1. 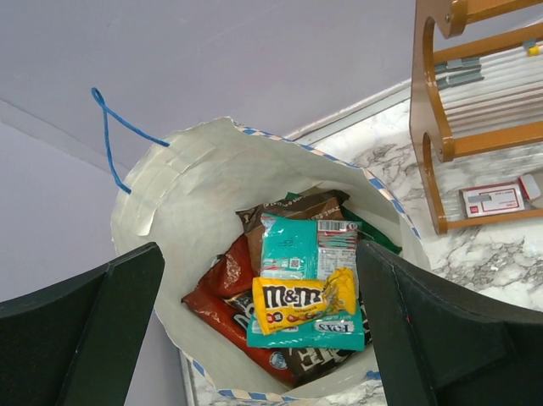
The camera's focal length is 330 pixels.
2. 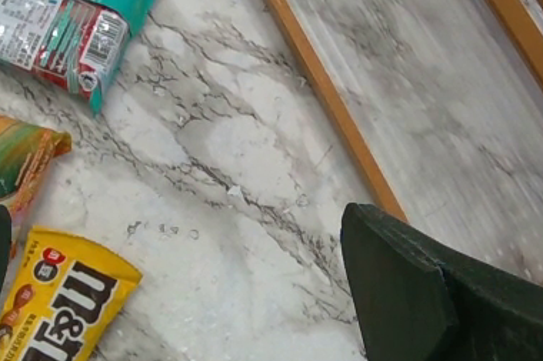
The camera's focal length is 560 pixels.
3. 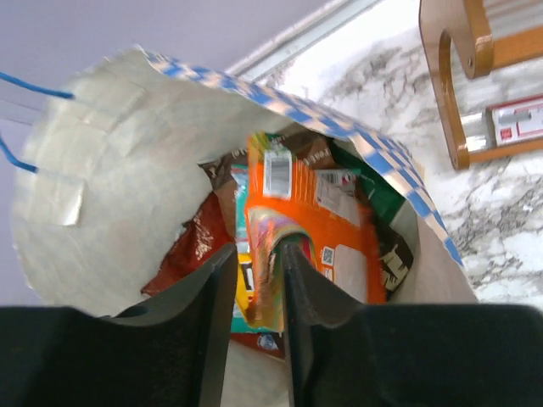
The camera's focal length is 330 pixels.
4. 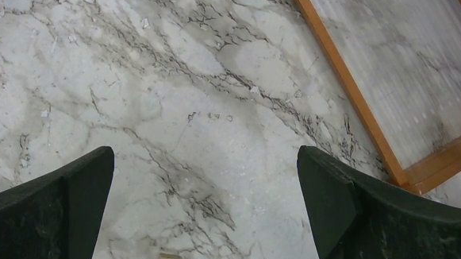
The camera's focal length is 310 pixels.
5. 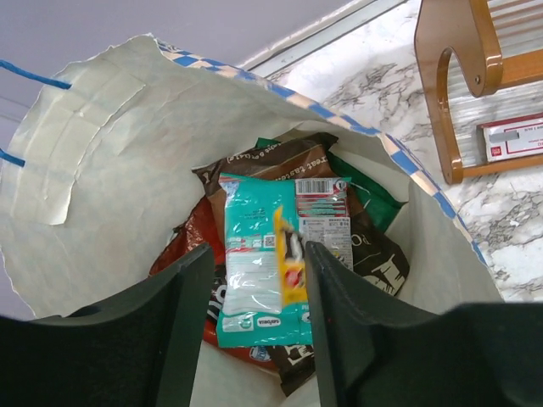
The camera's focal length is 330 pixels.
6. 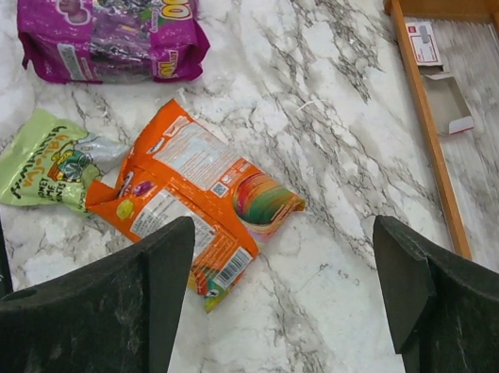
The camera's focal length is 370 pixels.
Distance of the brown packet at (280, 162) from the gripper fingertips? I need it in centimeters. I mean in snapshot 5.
21.3
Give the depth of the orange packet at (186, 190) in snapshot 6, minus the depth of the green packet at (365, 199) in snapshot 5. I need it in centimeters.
-6.4
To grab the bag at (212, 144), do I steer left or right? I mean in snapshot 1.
left
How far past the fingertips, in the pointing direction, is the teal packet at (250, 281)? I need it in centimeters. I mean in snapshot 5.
6.1
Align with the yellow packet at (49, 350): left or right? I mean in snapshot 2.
left
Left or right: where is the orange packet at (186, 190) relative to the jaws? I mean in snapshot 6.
left
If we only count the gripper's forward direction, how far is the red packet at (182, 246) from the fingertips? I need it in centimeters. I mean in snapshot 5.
11.5
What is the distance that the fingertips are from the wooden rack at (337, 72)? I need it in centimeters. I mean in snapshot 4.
19.0
